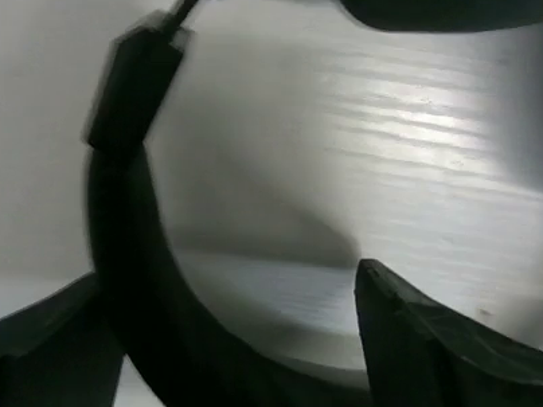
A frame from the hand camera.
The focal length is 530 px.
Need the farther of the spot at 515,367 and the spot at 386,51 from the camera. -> spot at 386,51
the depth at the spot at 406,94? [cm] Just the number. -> 14
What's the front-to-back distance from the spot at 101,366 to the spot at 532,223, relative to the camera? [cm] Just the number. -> 3
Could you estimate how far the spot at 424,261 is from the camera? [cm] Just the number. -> 15
